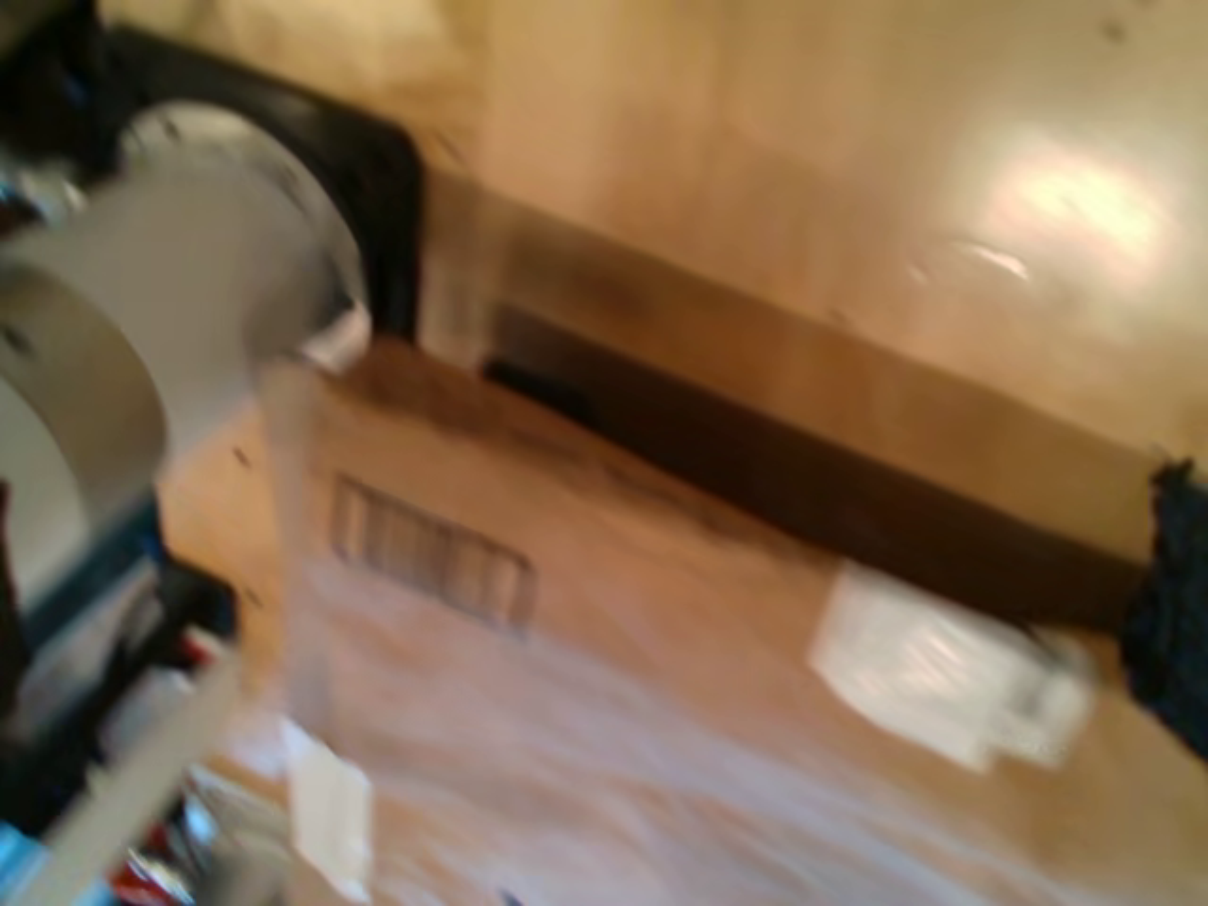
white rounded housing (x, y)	(151,321)
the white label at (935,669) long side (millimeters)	85
